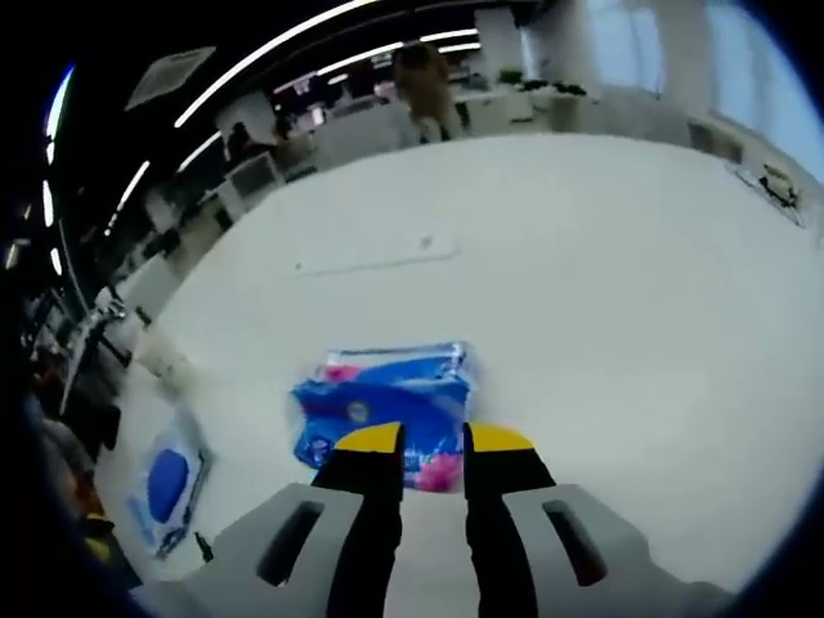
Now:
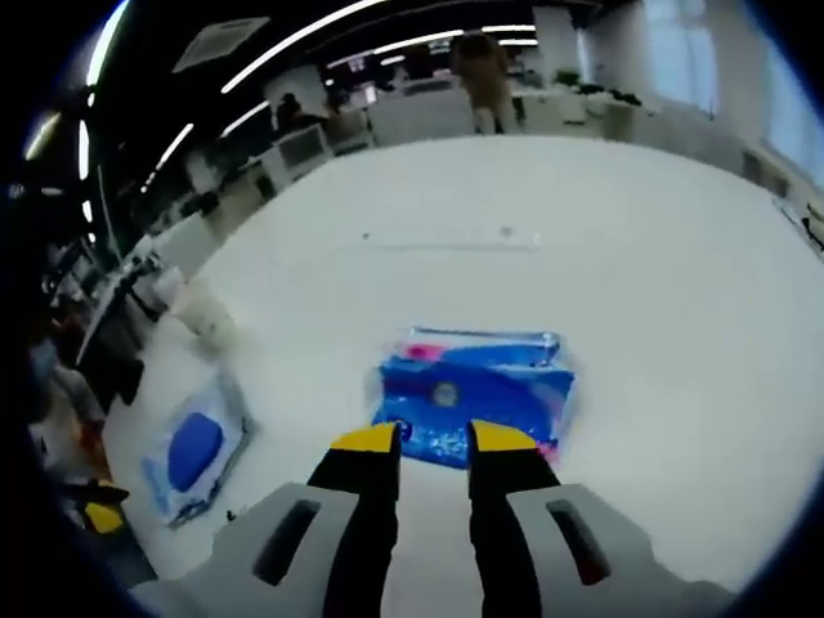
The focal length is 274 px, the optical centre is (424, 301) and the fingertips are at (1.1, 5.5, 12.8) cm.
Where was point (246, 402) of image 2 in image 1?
[204, 434]
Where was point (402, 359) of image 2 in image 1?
[316, 383]
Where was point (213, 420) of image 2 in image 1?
[180, 454]
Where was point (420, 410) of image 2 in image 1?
[337, 429]
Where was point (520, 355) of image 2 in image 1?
[428, 369]
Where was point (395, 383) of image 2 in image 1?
[312, 405]
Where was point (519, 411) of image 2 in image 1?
[426, 423]
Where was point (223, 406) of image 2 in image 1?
[186, 440]
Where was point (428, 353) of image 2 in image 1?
[344, 375]
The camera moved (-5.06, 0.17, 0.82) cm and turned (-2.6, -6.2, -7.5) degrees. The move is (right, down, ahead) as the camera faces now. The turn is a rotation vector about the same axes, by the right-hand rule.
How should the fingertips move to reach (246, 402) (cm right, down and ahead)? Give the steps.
Match in image 1: (204, 434)
Lens distortion: too large to triangulate
Depth by eye ≈ 21.9 cm
Right of the camera ≈ -18.0 cm
Down from the camera ≈ 10.1 cm
From the fingertips = (right, down, depth) - fingertips = (-18.0, 10.1, 21.9) - (1.1, 5.5, 12.8) = (-19.1, 4.6, 9.1) cm
If I closed now, would that point be between the fingertips? no
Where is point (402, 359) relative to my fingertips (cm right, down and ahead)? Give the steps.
Match in image 1: (316, 383)
Lens distortion: too large to triangulate
Depth by eye ≈ 18.4 cm
Right of the camera = (x - centre x) · depth / focal length = (402 - 424) · 18.4 / 274 = -1.5 cm
Down from the camera = (y - centre y) · depth / focal length = (359 - 301) · 18.4 / 274 = 3.9 cm
From the fingertips = (right, down, depth) - fingertips = (-1.5, 3.9, 18.4) - (1.1, 5.5, 12.8) = (-2.6, -1.6, 5.6) cm
If I closed now, would that point be between the fingertips? no
